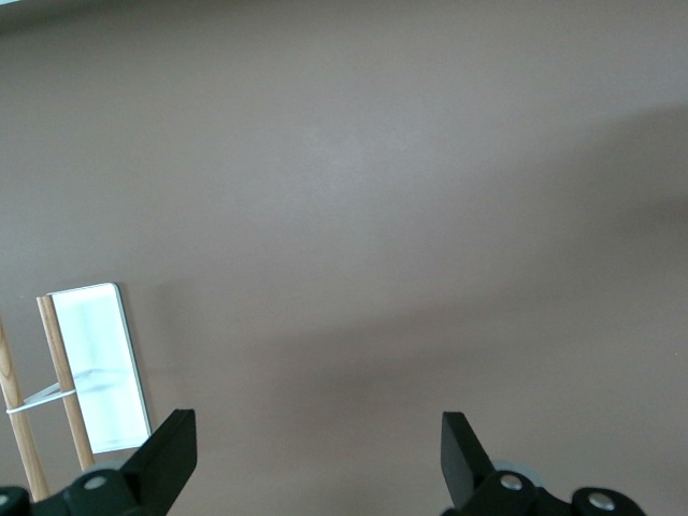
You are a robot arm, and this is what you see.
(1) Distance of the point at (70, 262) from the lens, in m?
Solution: Roughly 0.585 metres from the viewpoint.
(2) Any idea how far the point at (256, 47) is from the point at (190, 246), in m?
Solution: Around 0.280 metres, point to point.
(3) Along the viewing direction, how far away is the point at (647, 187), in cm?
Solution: About 54.3 centimetres.
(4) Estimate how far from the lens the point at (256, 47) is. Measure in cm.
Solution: That's 54.5 centimetres.
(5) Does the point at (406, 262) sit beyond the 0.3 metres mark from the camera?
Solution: Yes.
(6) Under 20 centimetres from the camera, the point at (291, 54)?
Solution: No.
